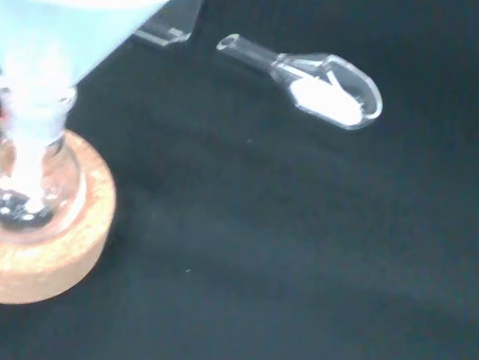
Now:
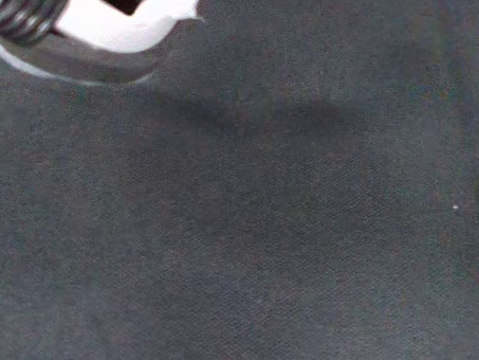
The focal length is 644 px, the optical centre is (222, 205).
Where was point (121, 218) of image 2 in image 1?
[373, 216]
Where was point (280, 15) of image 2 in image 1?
[431, 144]
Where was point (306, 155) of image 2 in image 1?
[443, 208]
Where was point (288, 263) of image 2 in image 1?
[437, 249]
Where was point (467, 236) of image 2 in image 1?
out of view
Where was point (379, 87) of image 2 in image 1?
[471, 187]
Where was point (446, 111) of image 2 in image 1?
out of view
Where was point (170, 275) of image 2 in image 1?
[394, 243]
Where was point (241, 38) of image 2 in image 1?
[415, 150]
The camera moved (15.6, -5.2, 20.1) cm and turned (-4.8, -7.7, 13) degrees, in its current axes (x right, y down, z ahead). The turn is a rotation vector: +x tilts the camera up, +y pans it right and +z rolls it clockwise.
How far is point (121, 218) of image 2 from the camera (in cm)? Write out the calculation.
In image 1: (373, 216)
Lens distortion: small
Corrected for the turn = (373, 216) rotated by (4.8, 7.7, -13) degrees = (460, 116)
Disparity in x = 460 - 121 = 339 px
Pixels from centre = 460 - 222 = 238 px
Depth = (focal length × move right - pixels from centre × move ahead) / disparity = (644 × 15.6 - 238 × 20.1) / 339 = (10046.4 - 4783.8) / 339 = 5262.6 / 339 = 15.5 cm
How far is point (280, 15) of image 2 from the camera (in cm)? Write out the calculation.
In image 1: (431, 144)
Lens distortion: small
Corrected for the turn = (431, 144) rotated by (4.8, 7.7, -13) degrees = (508, 25)
Disparity in x = 508 - 280 = 228 px
Pixels from centre = 508 - 222 = 286 px
Depth = (focal length × move right - pixels from centre × move ahead) / disparity = (644 × 15.6 - 286 × 20.1) / 228 = (10046.4 - 5748.6) / 228 = 4297.8 / 228 = 18.9 cm
